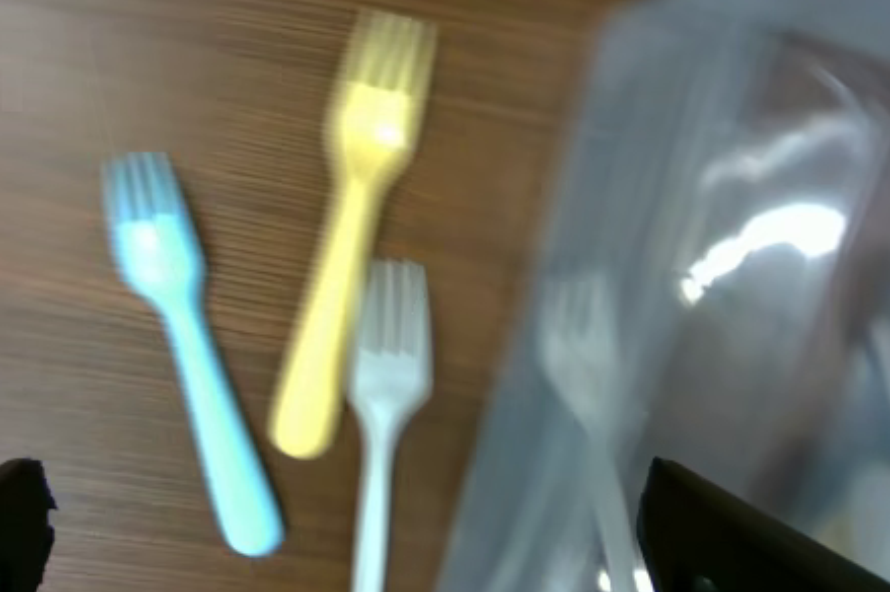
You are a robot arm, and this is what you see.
**If the blue fork @ (x=159, y=260) stays put and the thin white fork @ (x=390, y=388) is nudged so they separate, which way is the thin white fork @ (x=390, y=388) nudged, right or left, as the camera sees it?
(a) right (b) left**
(a)

**To push the yellow fork @ (x=380, y=96) away from the blue fork @ (x=159, y=260), which side of the yellow fork @ (x=380, y=96) does my hand go on, left or right, from the camera's view?
(a) left (b) right**
(a)

